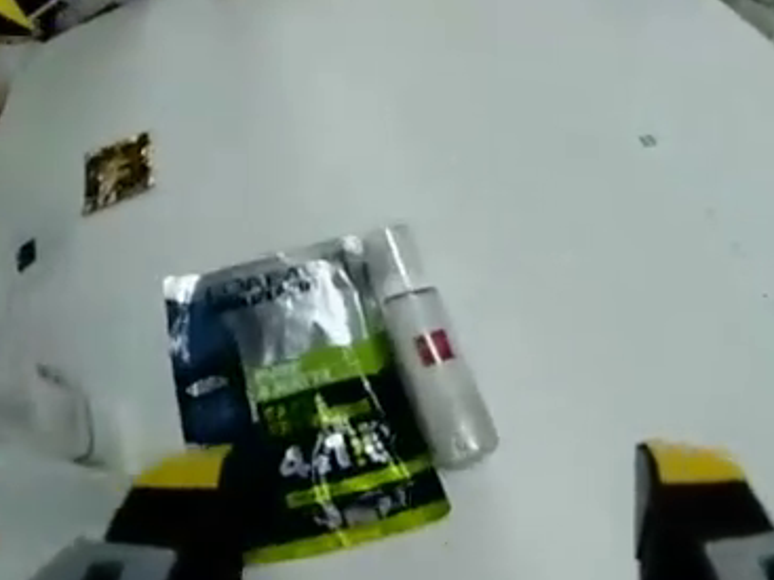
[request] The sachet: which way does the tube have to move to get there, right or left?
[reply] Left.
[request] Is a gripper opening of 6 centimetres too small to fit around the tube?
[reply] No.
